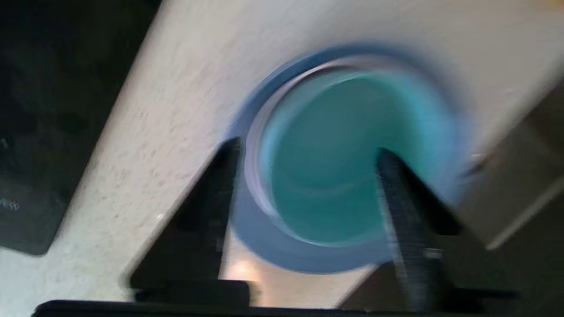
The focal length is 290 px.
Pick the farther one: the surface at 34,86 or the surface at 443,15.
Answer:
the surface at 443,15
Is it the case that the surface at 98,211 is closer to the camera than the surface at 60,95?
Answer:
no
Depth of the surface at 271,146 from the viewer? I need it in cm. A rough figure will do.
Answer:
22 centimeters
What's the camera's distance to the surface at 480,67? I need it in cm. A rough figure will do.
Answer:
24 centimeters
Depth reading at the surface at 84,252? I need it in cm. A rough figure will do.
Answer:
24 centimeters
How distant is the surface at 98,211 from the surface at 84,252? I need it in cm. A rough figure will do.
Answer:
5 centimeters
